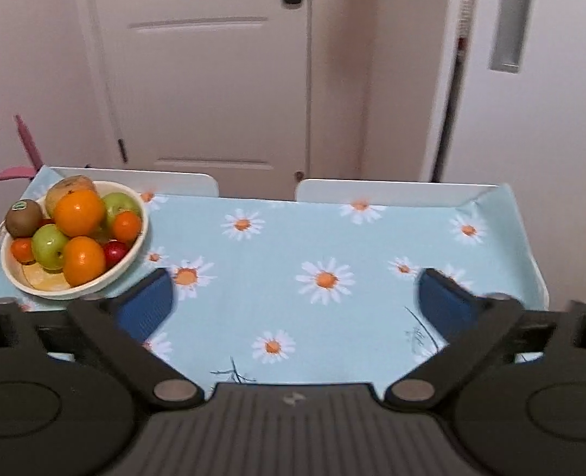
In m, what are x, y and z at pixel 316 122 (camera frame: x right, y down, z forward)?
(0.083, -0.411, 1.400)

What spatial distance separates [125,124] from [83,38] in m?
0.390

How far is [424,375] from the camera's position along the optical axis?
0.213 feet

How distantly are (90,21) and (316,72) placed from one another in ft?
2.740

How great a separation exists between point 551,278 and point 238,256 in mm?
678

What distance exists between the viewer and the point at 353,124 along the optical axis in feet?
4.583

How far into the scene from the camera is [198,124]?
143.7cm

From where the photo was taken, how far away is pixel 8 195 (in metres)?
0.962

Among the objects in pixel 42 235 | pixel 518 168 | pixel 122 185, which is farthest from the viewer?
pixel 518 168

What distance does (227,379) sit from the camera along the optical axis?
1.164 ft

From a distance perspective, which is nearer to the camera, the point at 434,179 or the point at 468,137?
the point at 468,137

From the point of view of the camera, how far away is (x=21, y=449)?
41 millimetres

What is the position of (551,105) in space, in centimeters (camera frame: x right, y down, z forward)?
(37.6, -17.7, 47.7)

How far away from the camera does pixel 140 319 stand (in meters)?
0.107

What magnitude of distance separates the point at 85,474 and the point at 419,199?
20.29 inches

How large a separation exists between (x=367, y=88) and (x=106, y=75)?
37.65 inches

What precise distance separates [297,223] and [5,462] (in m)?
0.469

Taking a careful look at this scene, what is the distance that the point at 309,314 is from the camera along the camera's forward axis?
0.408 m

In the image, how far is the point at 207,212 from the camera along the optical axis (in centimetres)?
51.6

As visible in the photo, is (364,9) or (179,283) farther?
(364,9)

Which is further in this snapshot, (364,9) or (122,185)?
(364,9)

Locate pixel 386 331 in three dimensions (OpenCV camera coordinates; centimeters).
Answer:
(9.2, 9.5, 39.1)

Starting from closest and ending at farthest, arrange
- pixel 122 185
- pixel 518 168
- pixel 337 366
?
1. pixel 337 366
2. pixel 122 185
3. pixel 518 168
